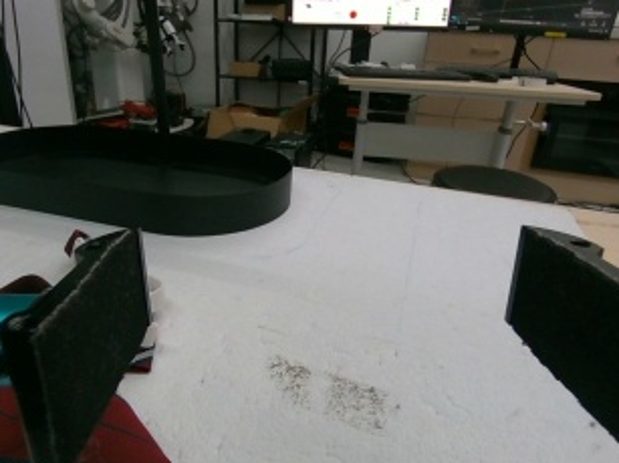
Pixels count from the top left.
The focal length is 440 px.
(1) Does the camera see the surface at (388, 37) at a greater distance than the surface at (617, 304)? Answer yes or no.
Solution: yes
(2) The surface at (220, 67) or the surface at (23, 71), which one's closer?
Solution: The nearer one is the surface at (23, 71).
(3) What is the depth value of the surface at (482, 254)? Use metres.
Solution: Depth: 0.30 m.
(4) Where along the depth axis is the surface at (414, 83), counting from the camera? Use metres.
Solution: I'd say 1.39 m.
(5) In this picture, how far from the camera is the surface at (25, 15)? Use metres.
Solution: 1.98 m, roughly.
